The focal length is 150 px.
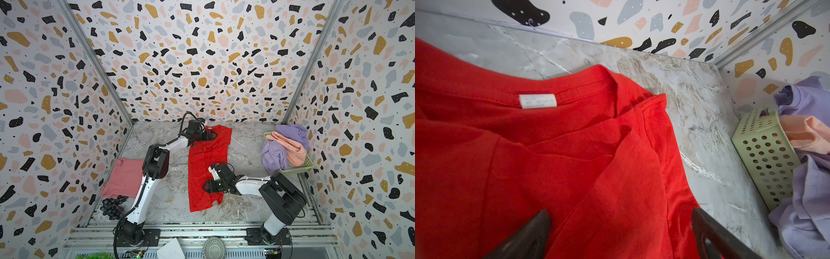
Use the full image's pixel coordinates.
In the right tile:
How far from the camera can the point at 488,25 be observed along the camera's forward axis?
0.400ft

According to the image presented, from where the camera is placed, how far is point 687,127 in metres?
0.248

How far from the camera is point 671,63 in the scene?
29.0 cm

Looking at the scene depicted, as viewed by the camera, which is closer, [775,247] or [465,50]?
[465,50]

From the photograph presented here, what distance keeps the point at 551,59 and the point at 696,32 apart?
1.027 ft

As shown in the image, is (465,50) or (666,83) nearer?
(465,50)

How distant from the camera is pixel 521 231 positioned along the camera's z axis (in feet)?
0.248

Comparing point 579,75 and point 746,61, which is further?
point 746,61

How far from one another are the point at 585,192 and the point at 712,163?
0.236 meters

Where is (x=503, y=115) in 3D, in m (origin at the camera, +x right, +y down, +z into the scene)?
(-0.083, -0.013, 0.104)

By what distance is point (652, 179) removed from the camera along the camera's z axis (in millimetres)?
142

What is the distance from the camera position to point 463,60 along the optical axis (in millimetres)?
105

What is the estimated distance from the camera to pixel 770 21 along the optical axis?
1.264 feet

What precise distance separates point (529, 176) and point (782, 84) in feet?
2.055

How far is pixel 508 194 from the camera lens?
9.1cm

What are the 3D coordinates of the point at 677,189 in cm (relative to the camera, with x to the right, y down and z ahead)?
(7.1, 6.2, 17.7)

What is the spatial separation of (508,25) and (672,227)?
24.6cm
